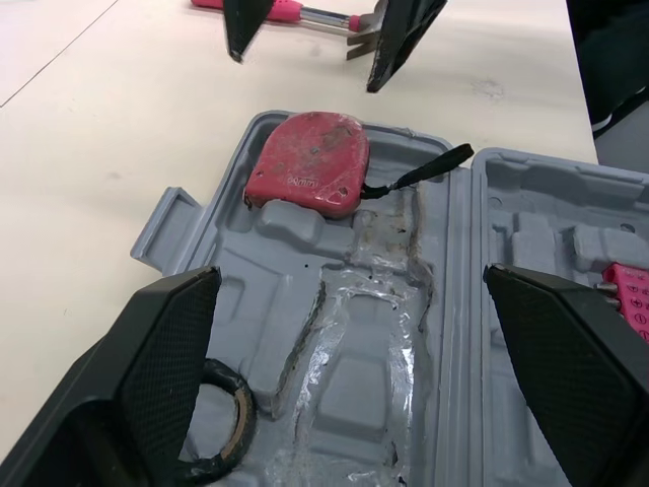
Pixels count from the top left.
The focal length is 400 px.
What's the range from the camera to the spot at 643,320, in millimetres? Roughly 166 mm.
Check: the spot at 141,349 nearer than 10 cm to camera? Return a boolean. true
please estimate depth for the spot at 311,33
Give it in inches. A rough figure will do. 13 in from the camera.
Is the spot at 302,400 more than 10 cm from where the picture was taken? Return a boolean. true
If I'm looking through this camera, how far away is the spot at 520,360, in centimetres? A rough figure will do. That's 8 cm.
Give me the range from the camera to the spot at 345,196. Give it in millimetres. It's about 195 mm away.
